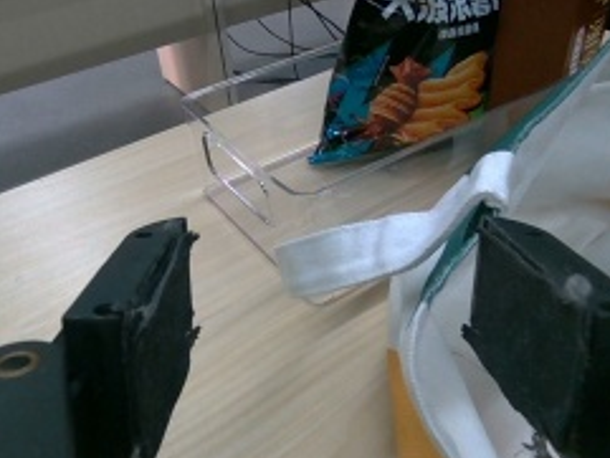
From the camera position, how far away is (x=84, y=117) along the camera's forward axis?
1942 mm

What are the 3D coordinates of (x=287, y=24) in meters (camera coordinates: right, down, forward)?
(-0.062, -0.699, 1.863)

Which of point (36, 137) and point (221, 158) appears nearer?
point (221, 158)

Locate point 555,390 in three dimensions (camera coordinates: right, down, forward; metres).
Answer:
(0.034, 0.022, 0.077)

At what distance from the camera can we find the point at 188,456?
253 mm

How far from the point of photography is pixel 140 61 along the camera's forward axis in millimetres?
2304

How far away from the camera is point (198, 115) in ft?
1.162

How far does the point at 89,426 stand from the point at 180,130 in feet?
1.471

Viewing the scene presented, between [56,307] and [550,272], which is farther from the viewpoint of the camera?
[56,307]

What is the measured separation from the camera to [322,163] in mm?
432

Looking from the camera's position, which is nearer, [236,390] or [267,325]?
[236,390]

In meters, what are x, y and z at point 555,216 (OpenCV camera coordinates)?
(0.147, -0.008, 0.326)

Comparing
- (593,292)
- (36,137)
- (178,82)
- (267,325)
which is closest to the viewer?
(593,292)

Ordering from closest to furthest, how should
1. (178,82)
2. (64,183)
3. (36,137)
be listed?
1. (64,183)
2. (36,137)
3. (178,82)

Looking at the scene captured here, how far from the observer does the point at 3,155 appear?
1757 mm

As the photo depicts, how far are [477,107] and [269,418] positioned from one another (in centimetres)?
25.9

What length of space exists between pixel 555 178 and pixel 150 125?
5.695 ft

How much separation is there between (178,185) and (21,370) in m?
0.374

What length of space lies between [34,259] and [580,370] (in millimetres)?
369

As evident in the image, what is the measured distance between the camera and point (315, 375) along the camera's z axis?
0.928ft

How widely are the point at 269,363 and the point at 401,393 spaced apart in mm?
70

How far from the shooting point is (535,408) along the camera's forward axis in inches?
3.22

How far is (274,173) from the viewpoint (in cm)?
43.0
